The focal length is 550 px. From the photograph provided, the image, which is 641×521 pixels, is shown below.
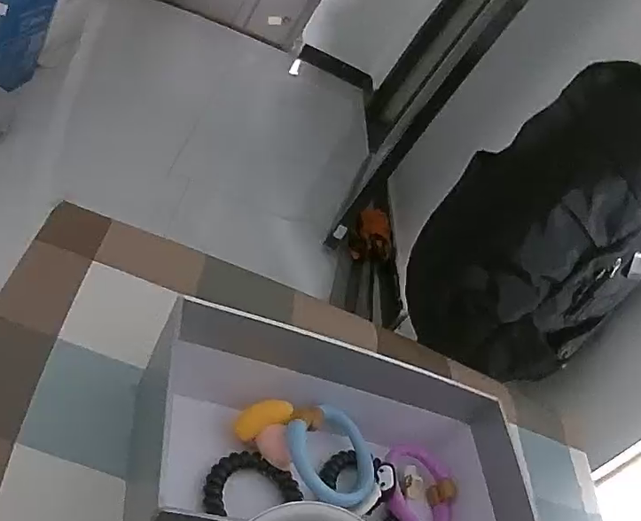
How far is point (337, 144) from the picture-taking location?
1797 mm

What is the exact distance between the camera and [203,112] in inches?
59.60

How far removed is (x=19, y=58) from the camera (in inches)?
43.19

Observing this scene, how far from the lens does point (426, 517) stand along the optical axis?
271 millimetres

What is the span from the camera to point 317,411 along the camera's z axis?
253 millimetres

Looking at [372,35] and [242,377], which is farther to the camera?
[372,35]

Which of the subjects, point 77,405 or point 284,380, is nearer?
point 77,405

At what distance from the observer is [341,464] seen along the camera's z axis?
26.2 centimetres

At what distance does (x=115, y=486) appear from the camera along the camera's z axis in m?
0.200

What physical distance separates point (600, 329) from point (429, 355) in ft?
1.036

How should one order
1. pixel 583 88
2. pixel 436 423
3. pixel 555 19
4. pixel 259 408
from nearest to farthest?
pixel 259 408, pixel 436 423, pixel 583 88, pixel 555 19

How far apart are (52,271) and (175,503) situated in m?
0.144

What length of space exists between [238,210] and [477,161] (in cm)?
62.2

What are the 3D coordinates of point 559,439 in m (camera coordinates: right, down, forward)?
(0.199, 0.137, 0.401)

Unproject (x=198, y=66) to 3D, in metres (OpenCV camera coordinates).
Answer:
(-0.402, -0.692, 1.780)

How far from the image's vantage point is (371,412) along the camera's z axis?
27.4 centimetres

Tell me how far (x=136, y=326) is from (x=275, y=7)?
231.9 centimetres

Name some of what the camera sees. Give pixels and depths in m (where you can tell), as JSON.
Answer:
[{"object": "blue ring", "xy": [327, 458]}, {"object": "purple ring", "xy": [420, 489]}, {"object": "black bag", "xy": [571, 219], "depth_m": 0.508}, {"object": "grey box", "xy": [509, 462], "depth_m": 0.254}]
